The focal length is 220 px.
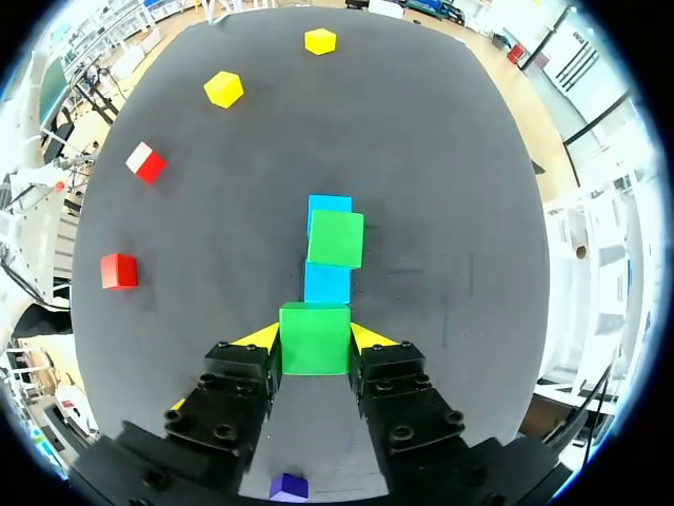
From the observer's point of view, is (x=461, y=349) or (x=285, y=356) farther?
(x=461, y=349)

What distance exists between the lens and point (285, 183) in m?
0.186

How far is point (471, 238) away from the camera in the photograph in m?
0.186

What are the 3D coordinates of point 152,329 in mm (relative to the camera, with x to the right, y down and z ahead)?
(-164, 81, 156)

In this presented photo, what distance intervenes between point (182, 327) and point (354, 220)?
170mm

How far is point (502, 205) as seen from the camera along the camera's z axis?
19.5 centimetres

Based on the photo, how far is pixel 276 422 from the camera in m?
0.149

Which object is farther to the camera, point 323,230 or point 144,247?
point 144,247

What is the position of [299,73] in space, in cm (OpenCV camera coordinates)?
(-2.9, -21.2, 21.3)

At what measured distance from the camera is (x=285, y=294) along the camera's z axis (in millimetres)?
170

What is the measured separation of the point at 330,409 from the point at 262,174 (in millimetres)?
215

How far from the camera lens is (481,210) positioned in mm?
192

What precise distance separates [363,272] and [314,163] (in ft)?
0.341

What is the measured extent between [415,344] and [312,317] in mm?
128

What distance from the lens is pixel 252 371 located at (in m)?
0.063

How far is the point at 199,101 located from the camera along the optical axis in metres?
0.201

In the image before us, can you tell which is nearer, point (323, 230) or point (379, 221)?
point (323, 230)
